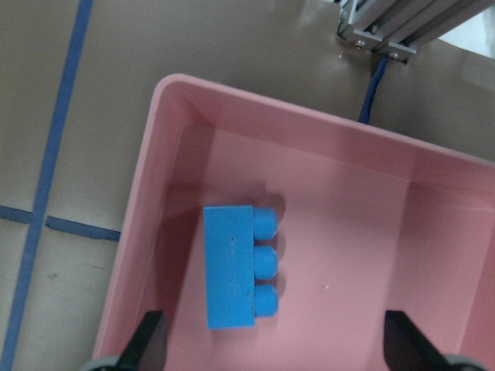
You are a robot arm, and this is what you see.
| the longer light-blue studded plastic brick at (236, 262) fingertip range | 12.5 cm |
